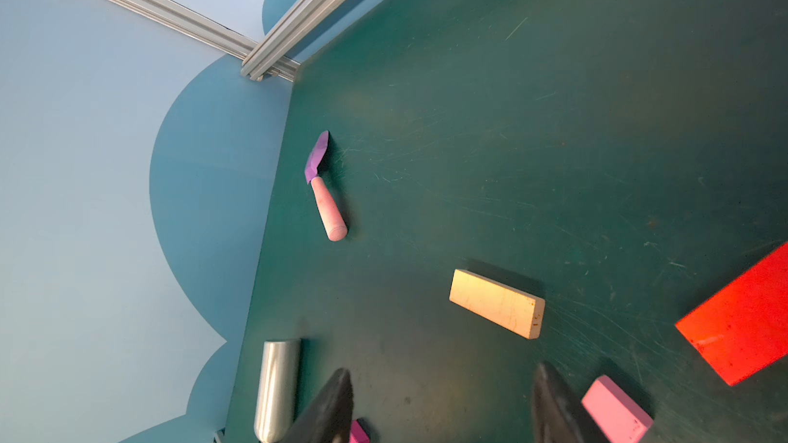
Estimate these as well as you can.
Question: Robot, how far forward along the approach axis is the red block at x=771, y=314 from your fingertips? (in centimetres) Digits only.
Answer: 4.1

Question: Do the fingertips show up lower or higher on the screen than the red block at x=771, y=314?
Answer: lower

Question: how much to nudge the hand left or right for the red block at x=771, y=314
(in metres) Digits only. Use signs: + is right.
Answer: 0.146

